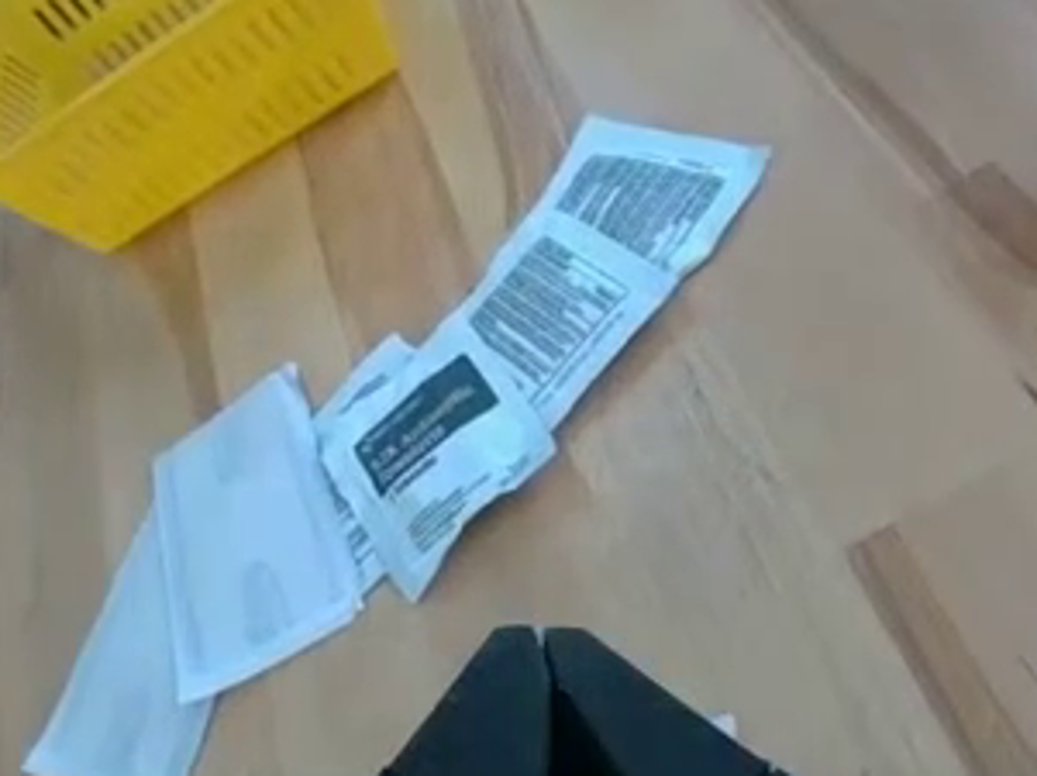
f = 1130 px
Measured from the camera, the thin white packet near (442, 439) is 26.8 cm away.
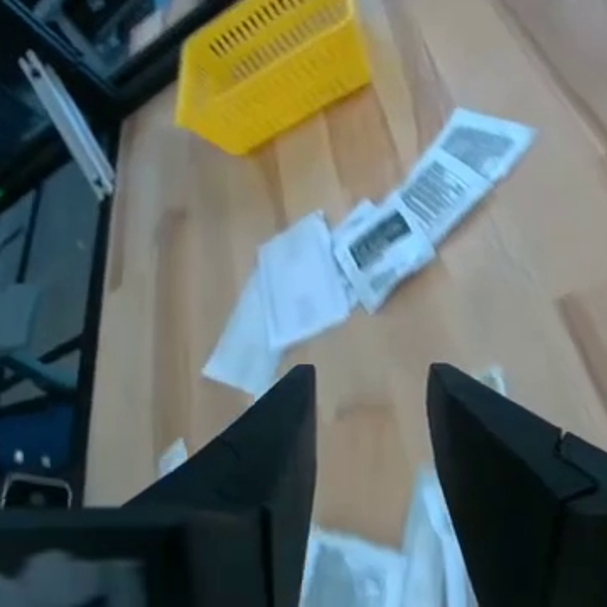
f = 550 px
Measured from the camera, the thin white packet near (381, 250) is 31.1 cm away.
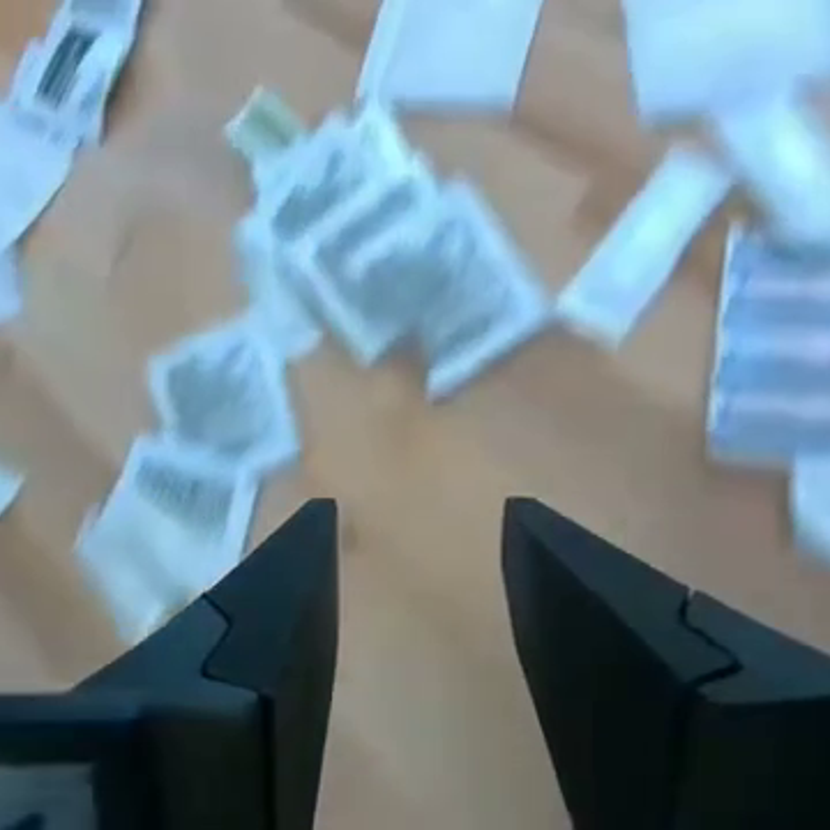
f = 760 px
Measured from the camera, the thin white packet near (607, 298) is 22.1 cm away.
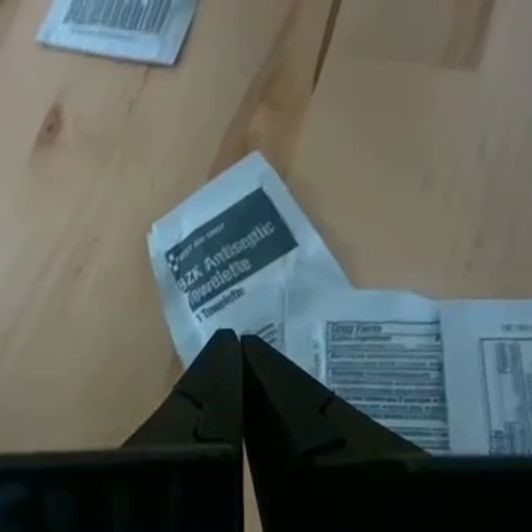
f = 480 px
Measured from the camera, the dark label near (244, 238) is 13.5 cm away.
